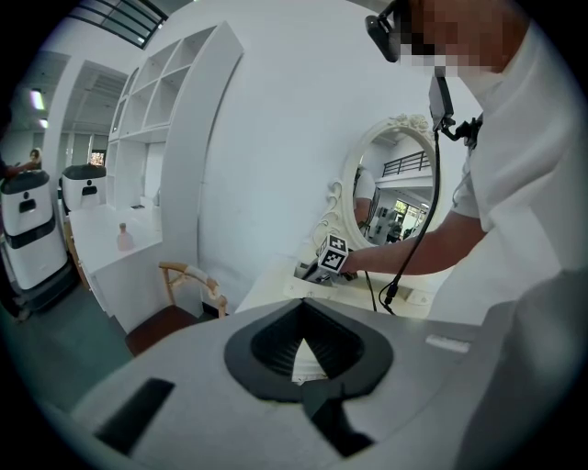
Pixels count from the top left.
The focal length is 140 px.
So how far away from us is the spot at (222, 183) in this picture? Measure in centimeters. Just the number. 66.3
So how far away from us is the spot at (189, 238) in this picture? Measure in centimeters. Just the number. 69.7
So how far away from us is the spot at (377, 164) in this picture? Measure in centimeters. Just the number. 55.8
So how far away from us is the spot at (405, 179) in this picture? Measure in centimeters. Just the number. 56.2
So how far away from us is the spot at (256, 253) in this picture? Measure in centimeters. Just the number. 75.6
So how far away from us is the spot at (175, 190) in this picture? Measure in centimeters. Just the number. 51.3
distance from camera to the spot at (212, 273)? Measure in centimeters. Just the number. 85.2
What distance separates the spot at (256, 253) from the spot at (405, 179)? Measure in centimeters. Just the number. 88.0
